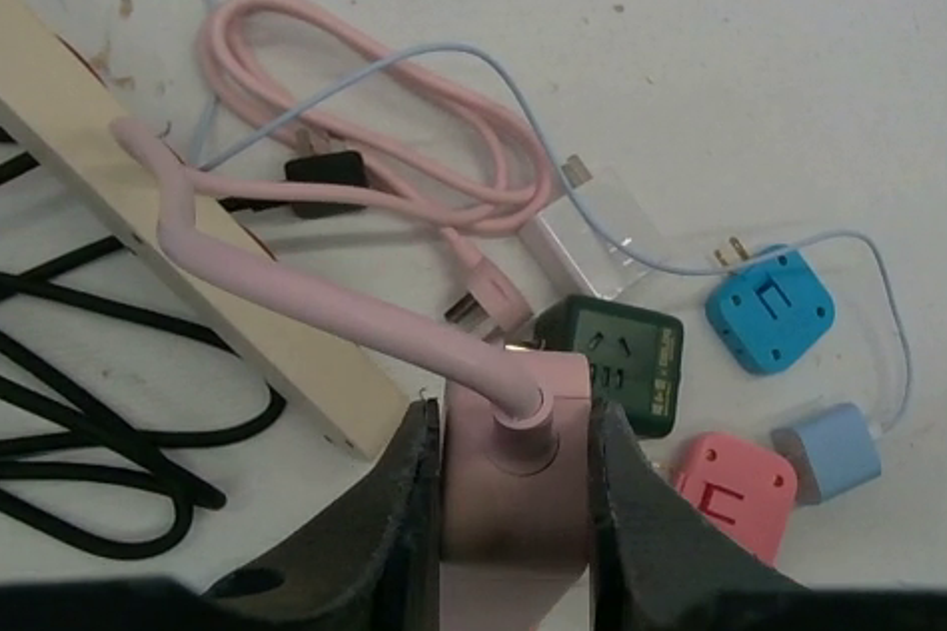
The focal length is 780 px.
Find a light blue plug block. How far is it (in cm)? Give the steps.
Pixel: (830, 446)
Edges: (794, 468), (869, 437)
Apparent span = √((869 - 794)² + (468 - 437)²) = 81 px
Real span ≈ 4.4 cm
Distance = focal length × real span / apparent span = 780 × 4.4 / 81 = 42.4 cm
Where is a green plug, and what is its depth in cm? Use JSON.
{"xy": [630, 344], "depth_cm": 34.2}
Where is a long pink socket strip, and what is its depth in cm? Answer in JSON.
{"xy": [364, 320], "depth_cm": 11.3}
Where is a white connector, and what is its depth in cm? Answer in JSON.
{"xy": [582, 264], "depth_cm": 37.6}
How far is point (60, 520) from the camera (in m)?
0.300
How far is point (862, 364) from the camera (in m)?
0.451
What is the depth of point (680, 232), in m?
0.430
